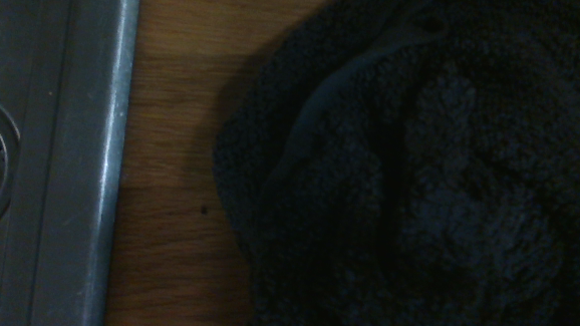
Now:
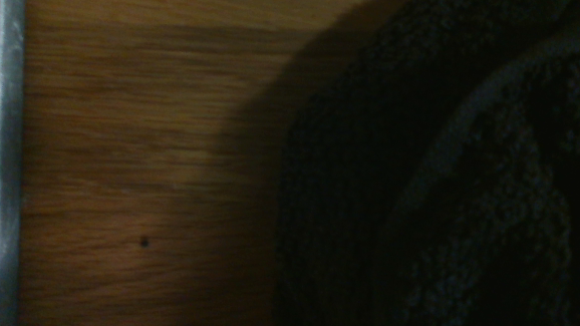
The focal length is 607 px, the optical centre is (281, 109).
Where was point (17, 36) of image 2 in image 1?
[128, 63]
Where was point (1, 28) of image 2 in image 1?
[118, 56]
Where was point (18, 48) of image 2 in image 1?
[128, 71]
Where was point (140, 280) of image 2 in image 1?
[199, 241]
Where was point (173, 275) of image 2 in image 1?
[222, 239]
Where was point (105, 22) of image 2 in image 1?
[188, 54]
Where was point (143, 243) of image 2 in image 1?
[203, 212]
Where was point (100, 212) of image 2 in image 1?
[175, 188]
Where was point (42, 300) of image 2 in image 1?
[130, 250]
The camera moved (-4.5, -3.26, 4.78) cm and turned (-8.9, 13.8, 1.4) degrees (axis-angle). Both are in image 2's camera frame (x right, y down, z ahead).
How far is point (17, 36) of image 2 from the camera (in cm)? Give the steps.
Match in image 1: (128, 63)
Lens distortion: small
Without the rotation = (128, 63) rotated by (8.9, -13.8, -1.4) degrees = (-50, -38)
Disparity in y = -38 − 36 = -74 px
Pixels from centre = -38 − 109 = -147 px
Depth = (focal length × move down − pixels from centre × move ahead) / disparity = (607 × (-3.26) − (-147) × 4.78) / (-74) = (-1978.82 − (-702.66)) / (-74) = -1276.16 / (-74) = 17.2 cm
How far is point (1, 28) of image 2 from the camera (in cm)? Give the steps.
Match in image 1: (118, 56)
Lens distortion: small
Without the rotation = (118, 56) rotated by (8.9, -13.8, -1.4) degrees = (-63, -46)
Disparity in y = -46 − 28 = -74 px
Pixels from centre = -46 − 109 = -155 px
Depth = (focal length × move down − pixels from centre × move ahead) / disparity = (607 × (-3.26) − (-155) × 4.78) / (-74) = (-1978.82 − (-740.9)) / (-74) = -1237.92 / (-74) = 16.7 cm
